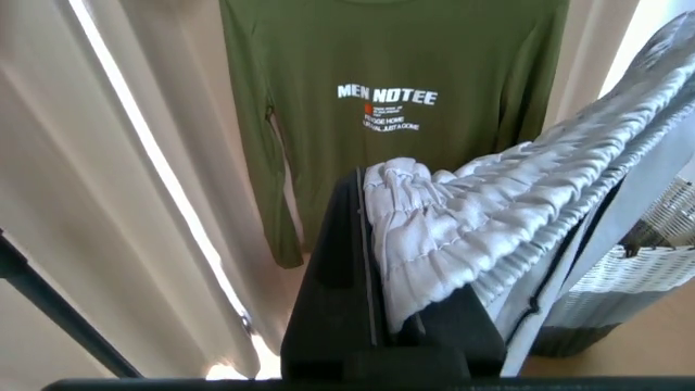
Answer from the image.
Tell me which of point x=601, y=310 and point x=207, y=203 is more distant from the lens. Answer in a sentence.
Of the pair point x=601, y=310 and point x=207, y=203, the one farther out is point x=601, y=310.
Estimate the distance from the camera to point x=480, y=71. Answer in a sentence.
From the lens, point x=480, y=71 is about 0.451 meters away.
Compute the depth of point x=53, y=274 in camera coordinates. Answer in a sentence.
The camera's distance to point x=53, y=274 comes out to 0.602 meters.
